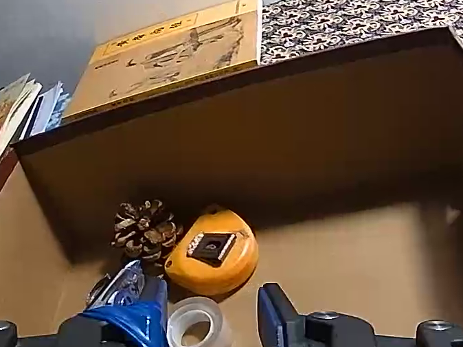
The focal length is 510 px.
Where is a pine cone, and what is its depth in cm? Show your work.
Pixel: (148, 231)
Edge pixels: (115, 227), (178, 234)
Span in pixels = √((178 - 115)² + (234 - 227)²) = 63 px
Physical span ≈ 4.4 cm
Distance from the camera = focal length · physical span / span in pixels = 510 · 4.4 / 63 = 35.6 cm
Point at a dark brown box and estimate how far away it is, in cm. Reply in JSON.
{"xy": [392, 197], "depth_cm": 33.4}
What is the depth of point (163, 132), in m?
0.35
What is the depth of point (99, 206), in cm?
38.6
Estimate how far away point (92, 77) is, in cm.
65.0
